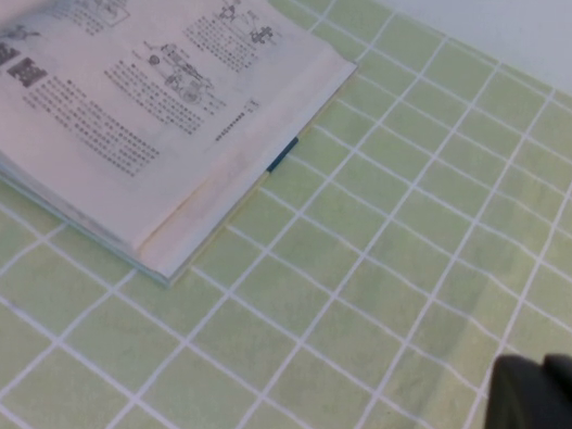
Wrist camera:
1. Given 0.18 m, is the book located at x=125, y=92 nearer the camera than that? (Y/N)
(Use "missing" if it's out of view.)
N
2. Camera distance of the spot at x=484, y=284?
Roughly 0.425 m
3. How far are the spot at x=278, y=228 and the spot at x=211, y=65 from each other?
Roughly 0.136 m
